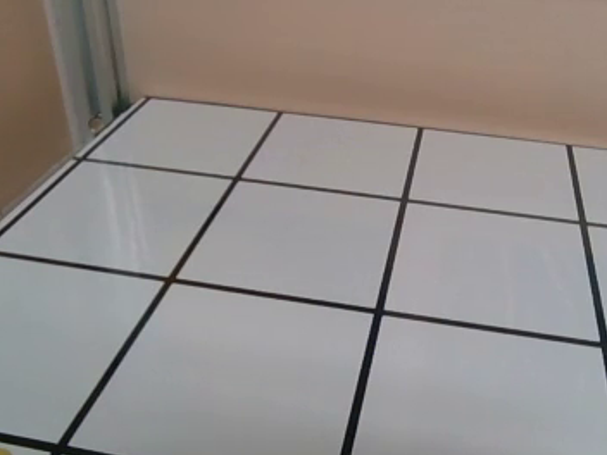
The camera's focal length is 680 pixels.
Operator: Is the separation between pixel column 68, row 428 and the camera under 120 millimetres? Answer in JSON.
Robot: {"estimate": false}
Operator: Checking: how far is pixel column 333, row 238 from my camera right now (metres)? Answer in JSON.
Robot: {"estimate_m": 0.355}
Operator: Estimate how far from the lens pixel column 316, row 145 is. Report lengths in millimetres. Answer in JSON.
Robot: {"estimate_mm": 443}
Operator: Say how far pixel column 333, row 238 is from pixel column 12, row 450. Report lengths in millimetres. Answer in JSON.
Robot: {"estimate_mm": 177}
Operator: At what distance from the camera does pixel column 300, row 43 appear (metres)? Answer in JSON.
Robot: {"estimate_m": 0.489}
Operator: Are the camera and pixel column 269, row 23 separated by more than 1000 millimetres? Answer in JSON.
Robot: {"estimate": false}
